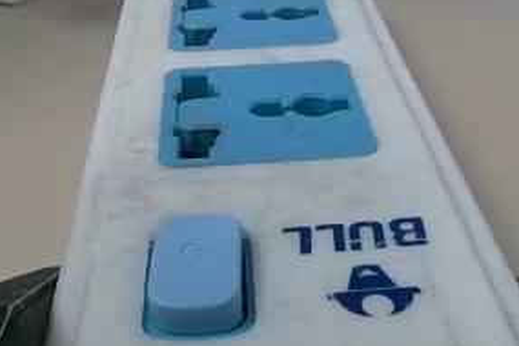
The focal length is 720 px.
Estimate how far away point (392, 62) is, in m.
0.133
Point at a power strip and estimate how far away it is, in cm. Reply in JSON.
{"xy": [297, 337], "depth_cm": 7.7}
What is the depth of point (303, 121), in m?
0.116
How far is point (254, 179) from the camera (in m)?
0.101
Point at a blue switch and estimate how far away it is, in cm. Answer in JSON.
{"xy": [197, 277], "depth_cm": 8.1}
